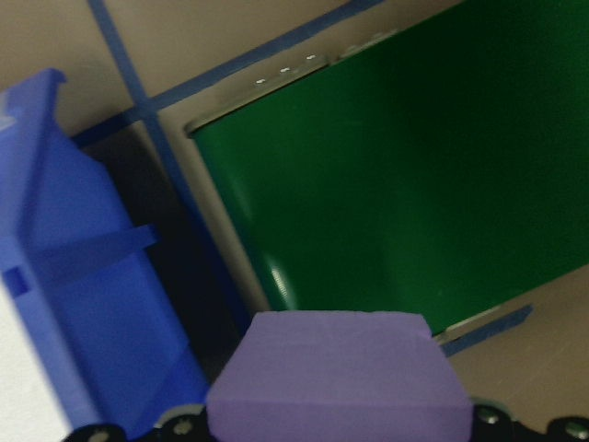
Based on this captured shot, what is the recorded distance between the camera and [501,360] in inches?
11.62

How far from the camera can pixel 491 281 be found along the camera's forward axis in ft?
0.718

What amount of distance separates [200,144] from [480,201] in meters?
0.146

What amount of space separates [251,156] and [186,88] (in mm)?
99

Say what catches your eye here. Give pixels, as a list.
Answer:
- purple block (335, 383)

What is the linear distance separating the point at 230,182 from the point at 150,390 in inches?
4.34

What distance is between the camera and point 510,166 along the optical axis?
0.215 meters

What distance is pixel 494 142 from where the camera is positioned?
215 millimetres

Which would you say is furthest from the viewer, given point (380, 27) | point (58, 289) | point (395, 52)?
point (380, 27)

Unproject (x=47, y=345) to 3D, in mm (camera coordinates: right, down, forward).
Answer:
(-92, 45, 155)

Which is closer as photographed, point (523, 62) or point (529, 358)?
point (523, 62)

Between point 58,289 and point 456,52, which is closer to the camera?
point 58,289

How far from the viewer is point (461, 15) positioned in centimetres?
20.9

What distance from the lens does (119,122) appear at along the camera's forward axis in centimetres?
28.4

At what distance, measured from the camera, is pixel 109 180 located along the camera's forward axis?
27.7 centimetres

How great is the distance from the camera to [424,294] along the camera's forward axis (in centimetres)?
22.1

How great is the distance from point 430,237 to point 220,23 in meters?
0.191

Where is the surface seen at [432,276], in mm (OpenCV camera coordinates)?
(69, 29, 220)
